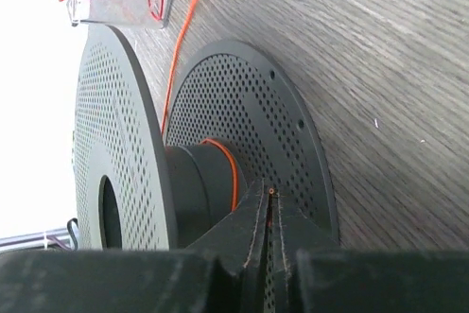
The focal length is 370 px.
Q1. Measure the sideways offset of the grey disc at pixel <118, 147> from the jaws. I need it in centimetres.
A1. left: 5.4cm

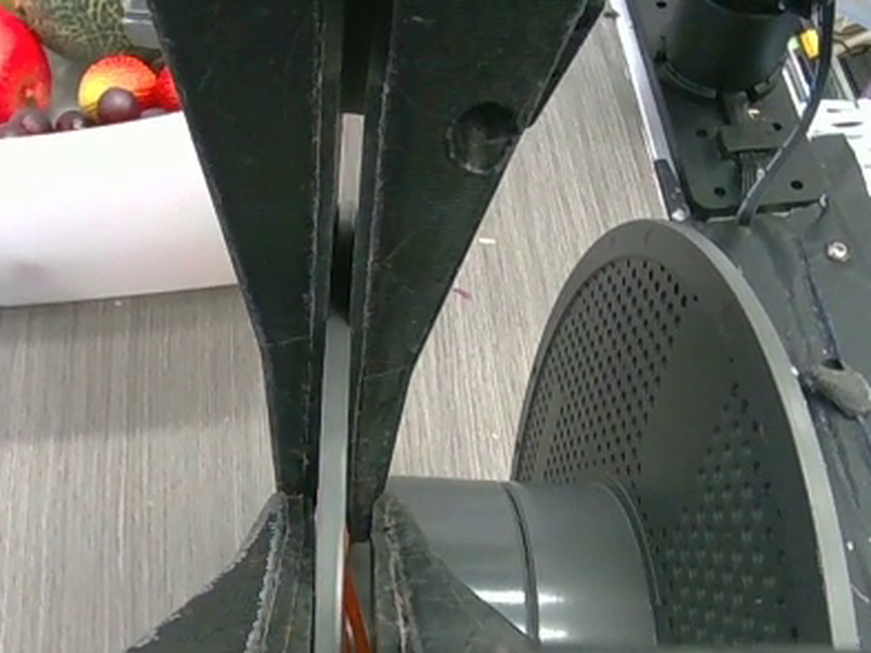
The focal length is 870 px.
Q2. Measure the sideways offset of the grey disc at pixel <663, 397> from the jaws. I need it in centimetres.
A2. right: 6.0cm

